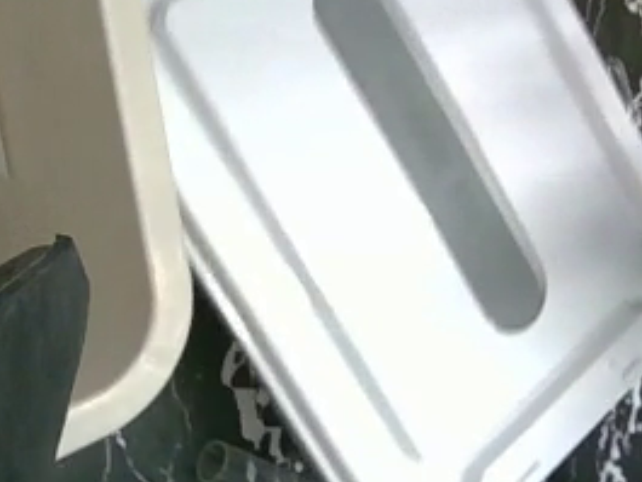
**From the camera, how far is the spot at pixel column 8, row 408? Reply in plain English.**
Approximately 0.121 m.

**From where this photo was taken, how far away is the spot at pixel column 262, row 192? Reply in plain English.**
Looks like 0.420 m.

**How much more distant from the viewpoint is the spot at pixel column 468, row 30 than the spot at pixel column 258, row 311? Reply in plain English.**
I'd say 0.076 m.

**What's the depth of the spot at pixel column 357, row 18 in this frame? Reply in plain English.**
It's roughly 0.445 m from the lens.

**Is the spot at pixel column 287, row 158 out past 0.3 m from the camera? Answer yes or no.**
Yes.

